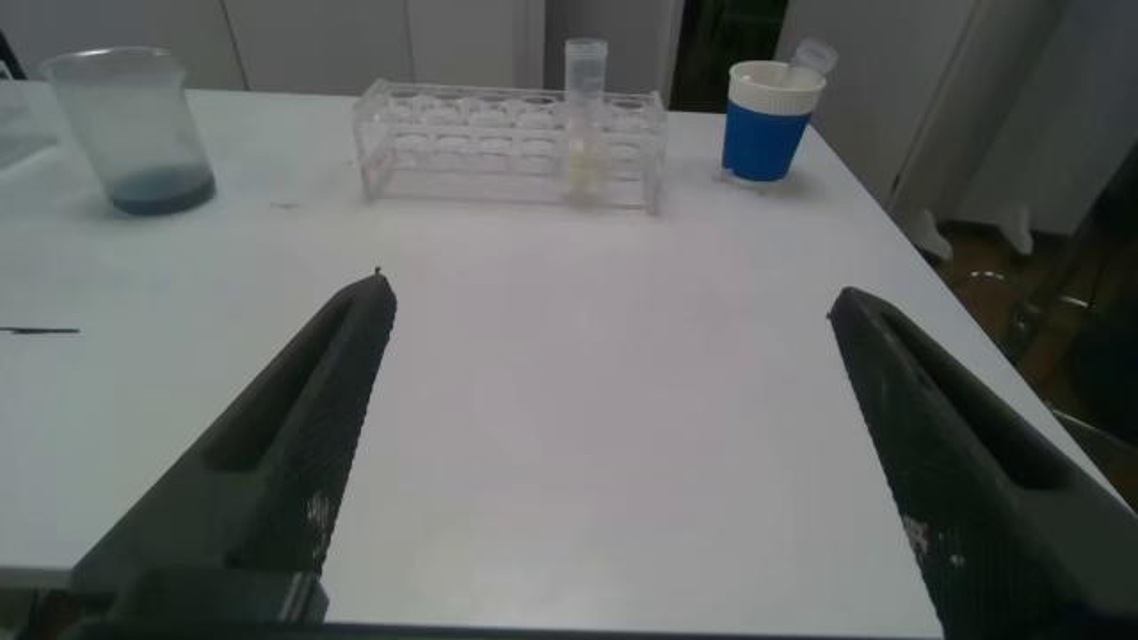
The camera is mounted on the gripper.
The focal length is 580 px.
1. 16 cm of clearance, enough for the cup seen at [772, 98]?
Yes
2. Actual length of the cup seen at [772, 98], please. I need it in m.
Approximately 0.108 m.
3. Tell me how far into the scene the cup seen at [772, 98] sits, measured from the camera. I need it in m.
I'd say 0.456 m.
